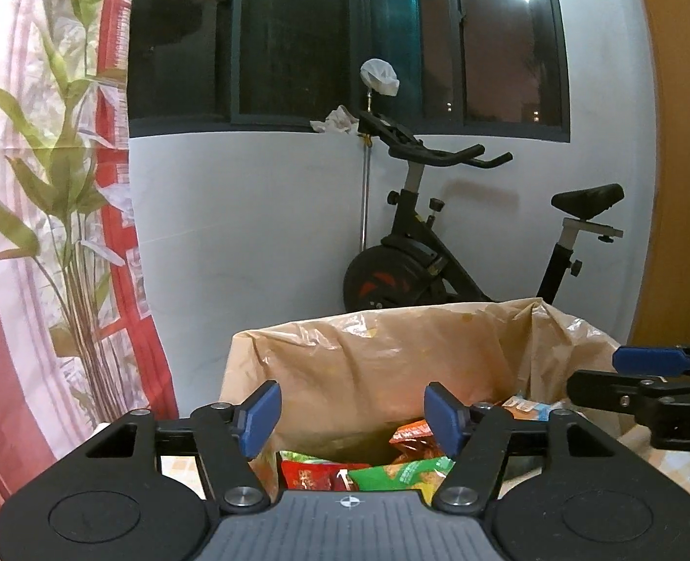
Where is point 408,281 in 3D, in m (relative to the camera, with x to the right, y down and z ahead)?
(0.226, 0.004, 1.294)

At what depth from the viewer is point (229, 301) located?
1.165 meters

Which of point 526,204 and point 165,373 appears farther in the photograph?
point 526,204

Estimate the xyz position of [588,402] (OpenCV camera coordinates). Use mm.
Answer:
(120, 58, 142)

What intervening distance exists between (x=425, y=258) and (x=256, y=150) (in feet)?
2.255

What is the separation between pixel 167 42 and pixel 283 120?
0.566 metres

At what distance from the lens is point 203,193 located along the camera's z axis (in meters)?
1.028

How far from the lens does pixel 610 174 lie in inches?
38.15

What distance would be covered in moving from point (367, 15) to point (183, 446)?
2008 millimetres

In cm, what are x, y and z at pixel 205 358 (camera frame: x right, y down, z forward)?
(-45.7, 25.0, 111.3)

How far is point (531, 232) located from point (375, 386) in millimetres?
1154

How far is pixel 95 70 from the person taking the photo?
428mm

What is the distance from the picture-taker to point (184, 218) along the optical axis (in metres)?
0.987

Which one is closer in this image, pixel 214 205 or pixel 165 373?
pixel 165 373

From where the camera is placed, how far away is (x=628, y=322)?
3.374 ft

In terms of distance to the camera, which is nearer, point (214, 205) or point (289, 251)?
point (214, 205)

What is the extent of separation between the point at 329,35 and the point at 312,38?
0.368ft

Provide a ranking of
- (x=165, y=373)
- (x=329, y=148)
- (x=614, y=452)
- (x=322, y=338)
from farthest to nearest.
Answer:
(x=329, y=148) > (x=165, y=373) > (x=322, y=338) > (x=614, y=452)

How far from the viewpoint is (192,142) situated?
966 mm

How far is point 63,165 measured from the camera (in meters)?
0.398

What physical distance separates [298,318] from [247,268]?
0.329m

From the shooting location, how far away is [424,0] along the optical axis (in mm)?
1381

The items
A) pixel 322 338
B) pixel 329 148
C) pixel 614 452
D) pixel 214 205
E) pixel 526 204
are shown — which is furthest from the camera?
pixel 329 148
